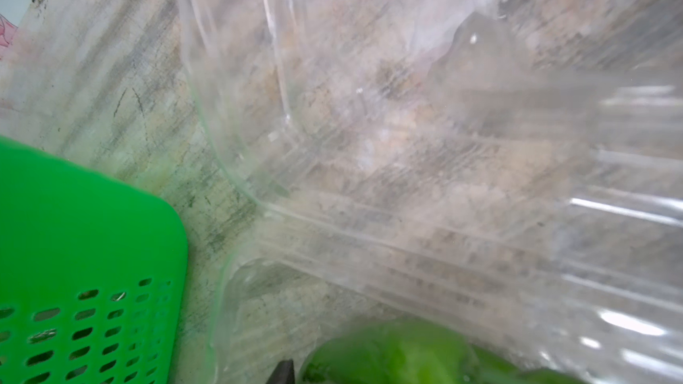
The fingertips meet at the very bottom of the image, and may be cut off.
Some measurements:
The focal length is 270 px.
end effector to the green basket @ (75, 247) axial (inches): 1.0
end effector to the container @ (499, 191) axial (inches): 1.2
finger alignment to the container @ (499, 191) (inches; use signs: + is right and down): (+2.3, -2.1)
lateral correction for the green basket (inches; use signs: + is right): -4.0
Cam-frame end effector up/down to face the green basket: up
